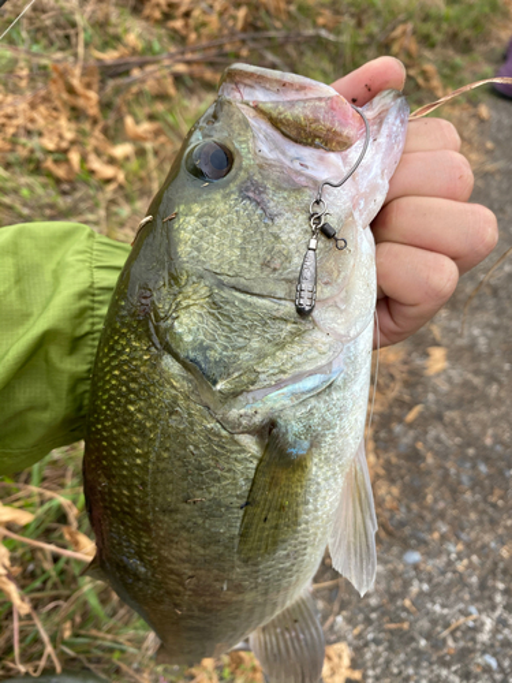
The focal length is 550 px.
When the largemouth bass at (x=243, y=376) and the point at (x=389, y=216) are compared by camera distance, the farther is the point at (x=389, y=216).
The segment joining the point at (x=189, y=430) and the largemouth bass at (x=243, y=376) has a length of 2.9 centimeters.
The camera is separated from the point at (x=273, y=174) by 19.5 centimeters.
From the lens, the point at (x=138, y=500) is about 21.8 centimeters away.
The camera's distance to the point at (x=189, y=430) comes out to 20.4 centimeters.
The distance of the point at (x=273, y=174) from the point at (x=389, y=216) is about 6.4 centimeters.
